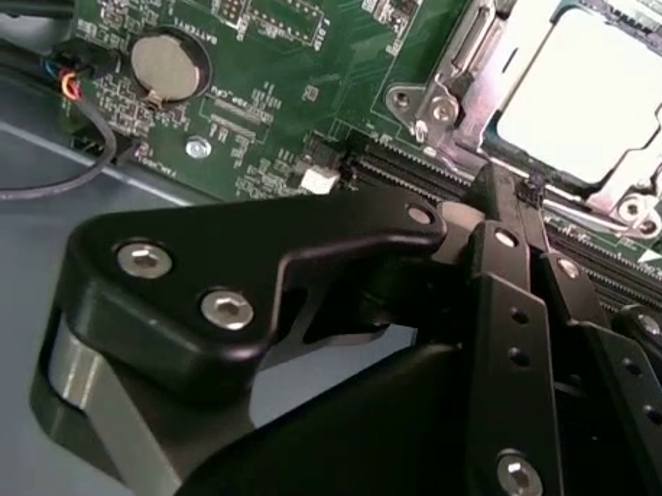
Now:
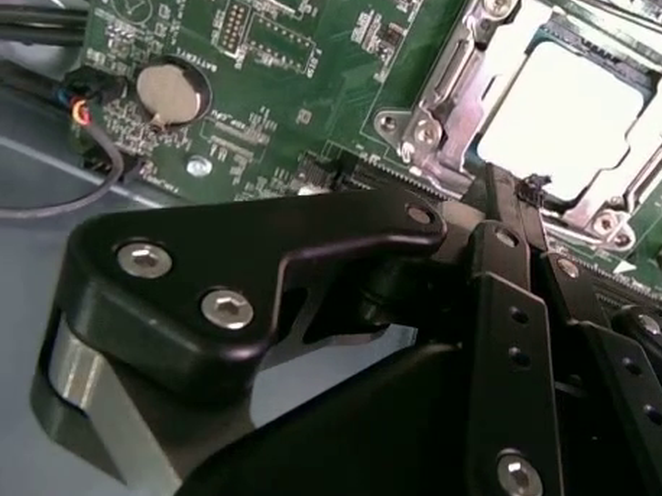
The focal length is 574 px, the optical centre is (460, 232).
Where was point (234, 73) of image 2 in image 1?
[236, 45]
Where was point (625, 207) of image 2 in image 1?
[652, 191]
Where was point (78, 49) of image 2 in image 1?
[68, 21]
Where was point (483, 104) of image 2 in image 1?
[504, 79]
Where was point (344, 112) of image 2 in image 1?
[354, 87]
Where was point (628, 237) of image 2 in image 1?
[654, 224]
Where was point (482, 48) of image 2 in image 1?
[503, 17]
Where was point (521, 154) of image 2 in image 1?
[543, 132]
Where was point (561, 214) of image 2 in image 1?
[585, 198]
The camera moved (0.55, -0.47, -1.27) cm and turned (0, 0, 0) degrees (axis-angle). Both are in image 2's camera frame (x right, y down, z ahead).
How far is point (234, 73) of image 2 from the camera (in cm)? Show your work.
In image 1: (236, 45)
Lens distortion: small
Without the rotation = (236, 45) rotated by (0, 0, 0) degrees = (236, 45)
Disparity in y = 45 − 73 = -28 px
Pixels from centre = 45 − 232 = -187 px
Depth = (focal length × move down − pixels from centre × move ahead) ÷ disparity = (574 × (-0.47) − (-187) × (-1.27)) ÷ (-28) = (-269.78 − 237.49) ÷ (-28) = -507.27 ÷ (-28) = 18.1 cm
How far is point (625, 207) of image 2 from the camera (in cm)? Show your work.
In image 1: (652, 191)
Lens distortion: small
Without the rotation = (652, 191) rotated by (0, 0, 0) degrees = (652, 191)
Disparity in x = 652 − 625 = 27 px
Pixels from centre = 652 − 460 = 192 px
Depth = (focal length × move right − pixels from centre × move ahead) ÷ disparity = (574 × 0.55 − 192 × (-1.27)) ÷ 27 = (315.7 − (-243.84)) ÷ 27 = 559.54 ÷ 27 = 20.7 cm
